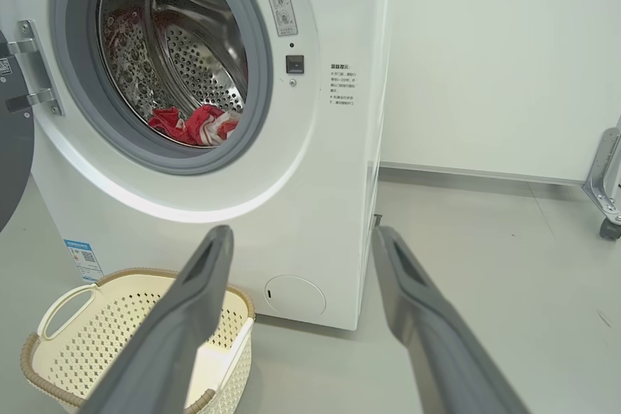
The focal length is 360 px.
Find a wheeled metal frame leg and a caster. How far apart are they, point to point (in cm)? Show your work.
Wheeled metal frame leg: pixel (596, 191), depth ≈ 89.2 cm
Caster: pixel (609, 232), depth ≈ 81.0 cm
Offset across the image ≈ 10.6 cm
Depth offset = 89.2 - 81.0 = 8.2 cm
Total distance = √(offset across the image² + depth offset²) = √(10.6² + 8.2²) = 13.4 cm
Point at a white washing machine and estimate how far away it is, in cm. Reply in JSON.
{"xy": [170, 65], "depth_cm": 80.1}
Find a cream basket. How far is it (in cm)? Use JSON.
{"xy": [67, 357], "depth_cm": 49.3}
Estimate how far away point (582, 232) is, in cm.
85.0
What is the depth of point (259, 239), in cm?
52.8
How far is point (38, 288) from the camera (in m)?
0.75
